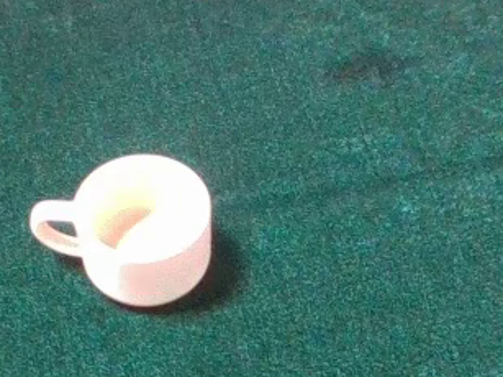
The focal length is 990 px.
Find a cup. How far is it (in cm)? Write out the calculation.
Location: (143, 231)
Endpoints: (84, 180), (204, 277)
Apparent span = √((204 − 84)² + (277 − 180)²) = 154 px
Physical span ≈ 6.5 cm
Distance = focal length × physical span / apparent span = 990 × 6.5 / 154 = 41.8 cm
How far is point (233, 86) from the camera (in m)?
0.499
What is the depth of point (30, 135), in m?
0.486
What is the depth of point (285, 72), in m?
0.502
